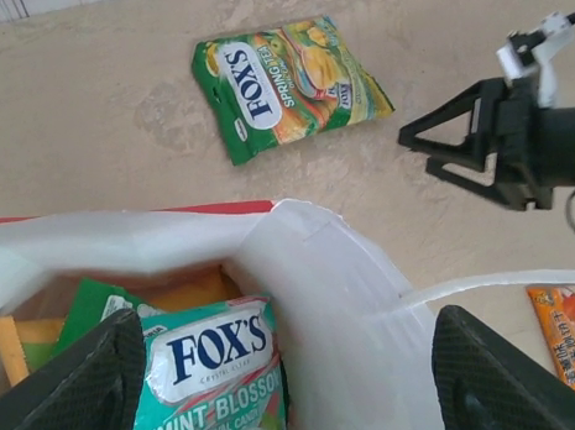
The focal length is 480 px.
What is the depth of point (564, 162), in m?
0.321
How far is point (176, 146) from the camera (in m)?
0.453
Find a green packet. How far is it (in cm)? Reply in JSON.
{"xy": [285, 84], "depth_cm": 46.3}
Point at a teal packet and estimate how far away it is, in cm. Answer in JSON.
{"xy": [210, 405], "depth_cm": 23.7}
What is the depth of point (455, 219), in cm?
47.7
